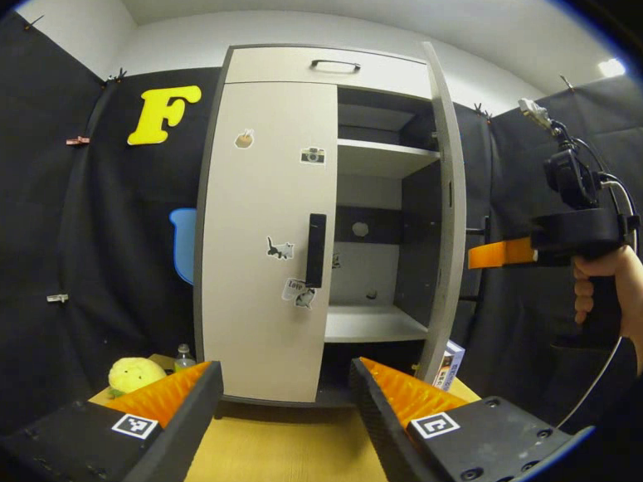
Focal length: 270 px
At what distance from the camera does the shelves at x=375, y=323 appear?
[A] 64.2 centimeters [B] 36.2 centimeters
A
what depth is the small bottle at x=182, y=357 at
[A] 59.1 centimeters [B] 27.2 centimeters
A
Report the depth value at the black vertical handle at x=316, y=249.
[A] 172.0 centimeters [B] 45.9 centimeters [C] 88.8 centimeters
B
So how far away from us is the pale shoe cabinet at x=327, y=65 in this picture?
[A] 50.0 centimeters [B] 72.0 centimeters [C] 149.3 centimeters [D] 103.7 centimeters
A
